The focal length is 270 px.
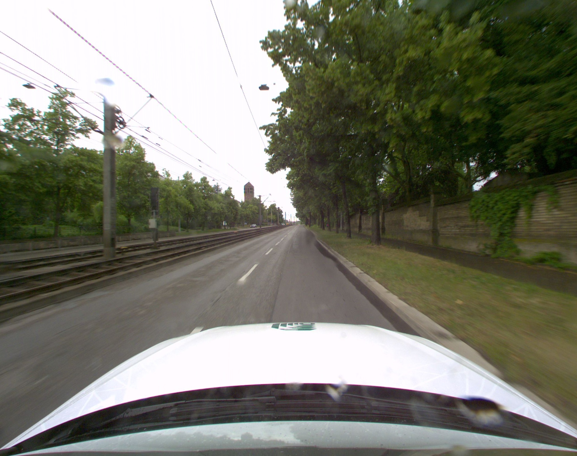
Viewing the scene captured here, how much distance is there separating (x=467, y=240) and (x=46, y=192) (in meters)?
28.6

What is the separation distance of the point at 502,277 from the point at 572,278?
1.48 meters

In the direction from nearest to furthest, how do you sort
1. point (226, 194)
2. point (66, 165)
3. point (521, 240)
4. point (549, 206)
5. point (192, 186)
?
point (549, 206) < point (521, 240) < point (66, 165) < point (192, 186) < point (226, 194)

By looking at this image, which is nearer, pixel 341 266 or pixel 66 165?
pixel 341 266

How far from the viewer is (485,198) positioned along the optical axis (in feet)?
32.0

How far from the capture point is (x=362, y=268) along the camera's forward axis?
771 cm

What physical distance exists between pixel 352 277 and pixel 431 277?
1942 millimetres

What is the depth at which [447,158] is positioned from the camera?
13557 millimetres

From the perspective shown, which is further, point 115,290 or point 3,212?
point 3,212

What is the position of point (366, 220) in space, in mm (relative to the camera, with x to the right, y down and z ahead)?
(8591, -786, 29169)

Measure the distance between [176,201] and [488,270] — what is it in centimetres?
4295

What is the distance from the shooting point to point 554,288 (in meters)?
4.92

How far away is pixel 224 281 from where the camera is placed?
23.5 feet

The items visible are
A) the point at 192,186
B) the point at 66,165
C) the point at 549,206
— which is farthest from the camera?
the point at 192,186

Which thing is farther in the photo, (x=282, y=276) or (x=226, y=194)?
(x=226, y=194)

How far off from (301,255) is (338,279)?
5138mm

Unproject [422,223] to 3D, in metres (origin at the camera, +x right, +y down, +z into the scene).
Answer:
(7.97, -0.25, 15.81)

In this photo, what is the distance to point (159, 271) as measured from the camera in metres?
8.34

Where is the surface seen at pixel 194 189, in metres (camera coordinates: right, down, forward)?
(-16.58, -6.64, 46.63)

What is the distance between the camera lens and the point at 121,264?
10291 millimetres

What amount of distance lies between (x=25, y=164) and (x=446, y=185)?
48.4m

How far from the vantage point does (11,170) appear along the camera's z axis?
16250 mm

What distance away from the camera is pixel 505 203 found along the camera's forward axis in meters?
8.95
